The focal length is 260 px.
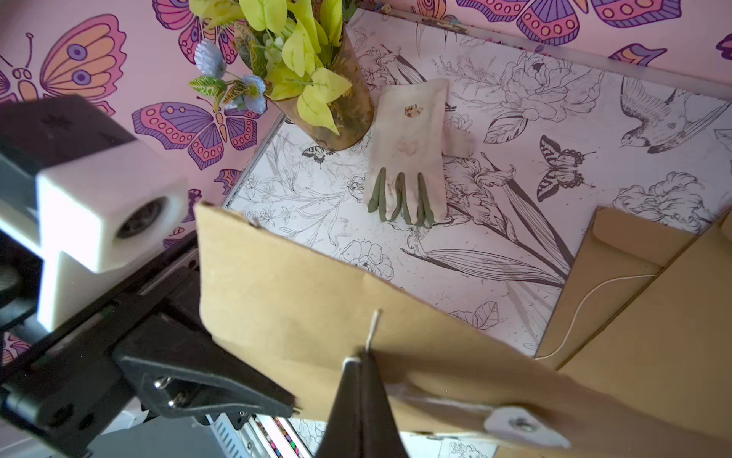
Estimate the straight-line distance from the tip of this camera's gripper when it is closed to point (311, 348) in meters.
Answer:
0.020

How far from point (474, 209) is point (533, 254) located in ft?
0.319

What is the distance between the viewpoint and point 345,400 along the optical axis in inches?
2.85

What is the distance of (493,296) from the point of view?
1.194ft

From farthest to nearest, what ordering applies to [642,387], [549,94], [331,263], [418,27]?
[418,27] → [549,94] → [642,387] → [331,263]

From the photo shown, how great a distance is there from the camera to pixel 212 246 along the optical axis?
0.078 meters

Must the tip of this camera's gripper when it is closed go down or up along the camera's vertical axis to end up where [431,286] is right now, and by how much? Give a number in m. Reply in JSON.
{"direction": "down", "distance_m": 0.038}

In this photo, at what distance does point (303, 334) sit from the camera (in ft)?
0.302

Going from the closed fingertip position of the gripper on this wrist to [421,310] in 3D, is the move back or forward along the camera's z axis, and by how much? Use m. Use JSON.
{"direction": "back", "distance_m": 0.021}

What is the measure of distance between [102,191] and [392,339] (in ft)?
0.312

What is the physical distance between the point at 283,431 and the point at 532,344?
0.408 metres

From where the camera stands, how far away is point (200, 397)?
136 mm

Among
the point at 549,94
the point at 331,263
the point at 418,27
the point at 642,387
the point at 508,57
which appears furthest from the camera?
the point at 418,27

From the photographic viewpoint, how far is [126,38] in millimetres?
407

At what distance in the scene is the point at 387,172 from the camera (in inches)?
18.07

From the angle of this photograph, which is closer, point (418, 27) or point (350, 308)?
point (350, 308)

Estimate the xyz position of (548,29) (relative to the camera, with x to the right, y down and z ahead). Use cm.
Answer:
(30.6, -29.3, 41.6)

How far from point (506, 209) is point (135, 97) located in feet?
2.103

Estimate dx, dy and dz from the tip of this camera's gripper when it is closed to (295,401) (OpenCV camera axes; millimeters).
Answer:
(-32, 30, 31)

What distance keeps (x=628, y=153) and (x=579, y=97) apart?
10.0 cm

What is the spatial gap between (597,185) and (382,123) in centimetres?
33.9

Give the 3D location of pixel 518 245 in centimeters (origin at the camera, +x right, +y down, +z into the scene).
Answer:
(22.7, 2.8, 36.7)

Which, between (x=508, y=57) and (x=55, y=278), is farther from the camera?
(x=508, y=57)

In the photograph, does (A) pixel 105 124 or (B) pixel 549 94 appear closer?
(A) pixel 105 124

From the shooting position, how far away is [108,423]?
123mm

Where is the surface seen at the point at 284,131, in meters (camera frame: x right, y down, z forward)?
(-0.171, -0.198, 0.591)

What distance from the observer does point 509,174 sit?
0.392 meters
